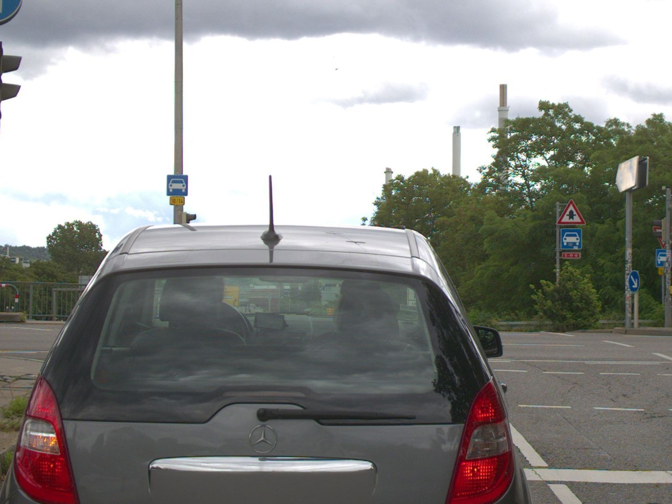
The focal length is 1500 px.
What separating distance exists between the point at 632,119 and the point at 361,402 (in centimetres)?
5629

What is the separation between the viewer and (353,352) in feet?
14.4

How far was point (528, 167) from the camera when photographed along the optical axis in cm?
7278

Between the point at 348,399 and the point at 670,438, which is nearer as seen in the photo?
the point at 348,399

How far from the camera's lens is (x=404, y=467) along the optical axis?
440 cm

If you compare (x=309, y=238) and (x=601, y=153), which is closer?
(x=309, y=238)

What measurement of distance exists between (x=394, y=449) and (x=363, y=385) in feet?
0.72

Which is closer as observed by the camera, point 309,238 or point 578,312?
point 309,238

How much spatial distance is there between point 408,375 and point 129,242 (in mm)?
995

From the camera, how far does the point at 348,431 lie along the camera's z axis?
14.5 ft

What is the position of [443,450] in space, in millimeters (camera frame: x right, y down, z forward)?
(322, 591, 4482)

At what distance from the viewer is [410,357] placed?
4.52 meters

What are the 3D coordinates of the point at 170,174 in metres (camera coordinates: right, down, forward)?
(-4.63, -2.16, 41.92)

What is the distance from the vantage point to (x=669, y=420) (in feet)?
43.7

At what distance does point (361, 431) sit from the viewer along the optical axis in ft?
14.6

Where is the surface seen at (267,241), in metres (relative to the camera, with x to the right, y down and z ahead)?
(-0.22, -0.03, 4.81)

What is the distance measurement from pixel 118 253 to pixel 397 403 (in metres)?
1.02

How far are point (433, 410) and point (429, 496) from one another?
26 cm

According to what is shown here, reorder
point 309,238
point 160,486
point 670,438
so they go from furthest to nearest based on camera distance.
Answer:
point 670,438 > point 309,238 > point 160,486

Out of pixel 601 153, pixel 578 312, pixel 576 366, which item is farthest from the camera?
pixel 601 153

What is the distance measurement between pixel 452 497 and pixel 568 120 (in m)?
69.6

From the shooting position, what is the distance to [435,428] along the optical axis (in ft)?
15.0

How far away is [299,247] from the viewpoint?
4910 millimetres
